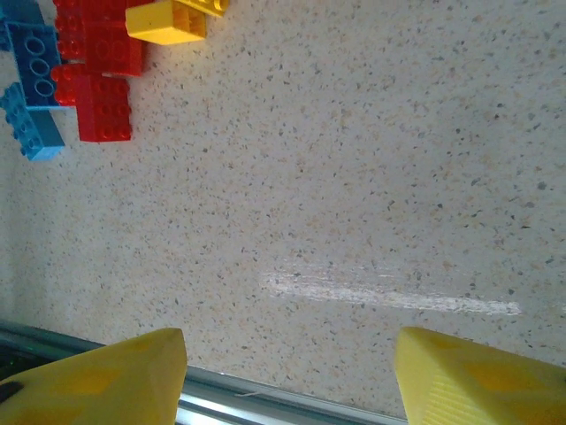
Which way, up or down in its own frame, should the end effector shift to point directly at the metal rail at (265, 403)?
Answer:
down
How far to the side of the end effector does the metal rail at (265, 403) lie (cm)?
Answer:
left by 1.7
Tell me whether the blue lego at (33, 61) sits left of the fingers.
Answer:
yep
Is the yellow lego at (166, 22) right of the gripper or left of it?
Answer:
left
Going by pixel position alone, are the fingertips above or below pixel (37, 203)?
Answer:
below
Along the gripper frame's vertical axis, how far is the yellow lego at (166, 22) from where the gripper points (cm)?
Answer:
up by 8.5
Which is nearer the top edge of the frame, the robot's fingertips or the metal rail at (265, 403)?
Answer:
the robot's fingertips
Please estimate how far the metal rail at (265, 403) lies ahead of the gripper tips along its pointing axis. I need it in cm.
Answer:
12.0
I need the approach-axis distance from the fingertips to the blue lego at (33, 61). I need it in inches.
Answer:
9.2
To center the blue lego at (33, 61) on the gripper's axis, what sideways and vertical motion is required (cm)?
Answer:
left by 20.4, up by 6.2
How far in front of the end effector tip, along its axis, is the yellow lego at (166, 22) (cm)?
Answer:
16.6
